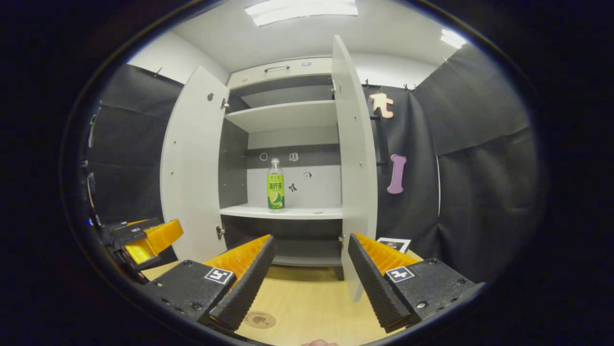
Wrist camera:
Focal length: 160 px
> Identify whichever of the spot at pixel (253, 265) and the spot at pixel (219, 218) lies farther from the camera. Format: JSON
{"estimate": "spot at pixel (219, 218)"}
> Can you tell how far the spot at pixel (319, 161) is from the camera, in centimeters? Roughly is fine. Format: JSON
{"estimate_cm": 75}
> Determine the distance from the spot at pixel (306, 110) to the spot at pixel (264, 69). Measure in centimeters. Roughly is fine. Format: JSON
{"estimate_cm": 32}
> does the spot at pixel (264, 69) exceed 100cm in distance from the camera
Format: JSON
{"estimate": false}
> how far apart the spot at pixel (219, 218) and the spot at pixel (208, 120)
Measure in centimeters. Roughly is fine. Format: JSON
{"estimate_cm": 42}
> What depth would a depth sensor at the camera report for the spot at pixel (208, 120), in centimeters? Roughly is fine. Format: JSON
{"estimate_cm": 43}
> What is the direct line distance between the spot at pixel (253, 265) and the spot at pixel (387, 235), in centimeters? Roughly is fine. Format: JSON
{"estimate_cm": 107}
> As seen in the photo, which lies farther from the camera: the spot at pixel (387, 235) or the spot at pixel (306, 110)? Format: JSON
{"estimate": "spot at pixel (387, 235)"}
